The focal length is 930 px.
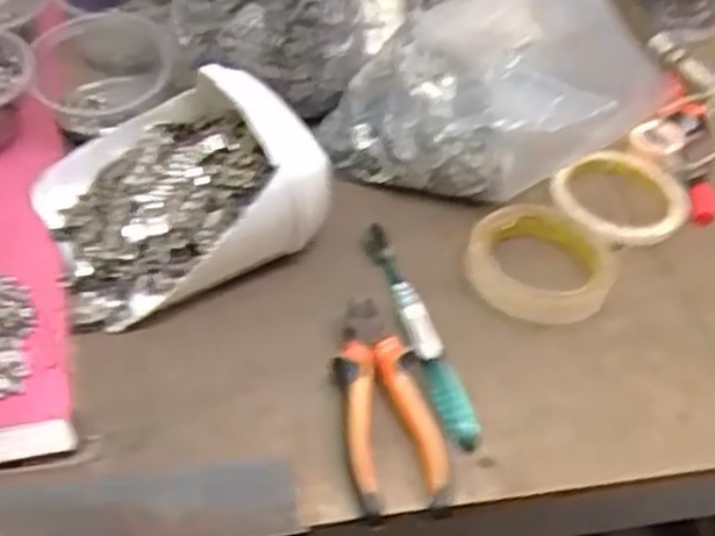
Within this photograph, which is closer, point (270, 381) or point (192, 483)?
point (192, 483)

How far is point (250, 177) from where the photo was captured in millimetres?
638

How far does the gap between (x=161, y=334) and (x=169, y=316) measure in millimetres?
14

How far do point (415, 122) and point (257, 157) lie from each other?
126mm

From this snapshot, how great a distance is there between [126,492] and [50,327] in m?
0.128

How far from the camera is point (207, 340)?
59.9 centimetres

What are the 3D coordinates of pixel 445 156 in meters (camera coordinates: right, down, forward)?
(0.064, -0.083, 0.690)

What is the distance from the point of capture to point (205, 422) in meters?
0.556

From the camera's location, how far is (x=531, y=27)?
0.661m

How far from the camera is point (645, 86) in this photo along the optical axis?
60.5cm

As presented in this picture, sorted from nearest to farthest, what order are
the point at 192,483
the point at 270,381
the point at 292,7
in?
the point at 192,483 < the point at 270,381 < the point at 292,7

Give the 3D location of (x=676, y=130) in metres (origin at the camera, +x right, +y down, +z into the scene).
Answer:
(0.255, -0.111, 0.767)

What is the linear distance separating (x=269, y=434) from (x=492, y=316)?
6.83 inches

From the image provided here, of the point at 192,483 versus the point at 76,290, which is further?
the point at 76,290

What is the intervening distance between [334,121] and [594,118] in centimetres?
20.0

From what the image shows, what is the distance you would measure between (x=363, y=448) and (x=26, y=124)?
348 mm

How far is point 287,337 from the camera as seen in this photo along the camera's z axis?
604 mm

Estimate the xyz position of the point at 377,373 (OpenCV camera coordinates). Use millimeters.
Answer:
(11, 64, 568)

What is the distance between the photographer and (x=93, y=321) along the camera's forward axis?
0.588 metres

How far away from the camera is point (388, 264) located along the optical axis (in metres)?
0.657

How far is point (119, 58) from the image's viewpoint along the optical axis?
0.782 metres

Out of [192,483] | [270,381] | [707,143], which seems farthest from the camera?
[707,143]

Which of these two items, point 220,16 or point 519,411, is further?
point 220,16
